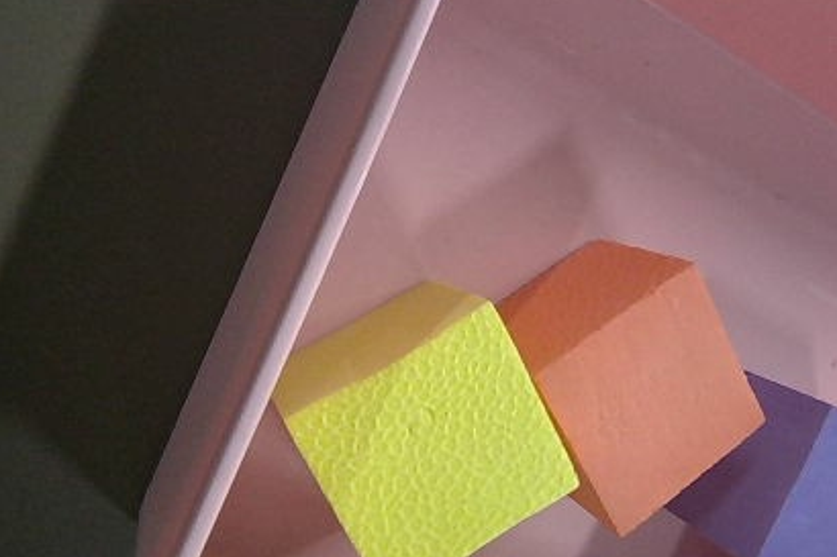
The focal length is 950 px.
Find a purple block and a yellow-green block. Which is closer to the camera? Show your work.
Purple block: at (811, 502), depth ≈ 32.0 cm
Yellow-green block: at (421, 429), depth ≈ 24.9 cm
Depths: 24.9 < 32.0
Answer: yellow-green block
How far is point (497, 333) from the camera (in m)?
0.253
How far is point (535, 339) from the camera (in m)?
0.282
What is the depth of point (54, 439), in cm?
26.7
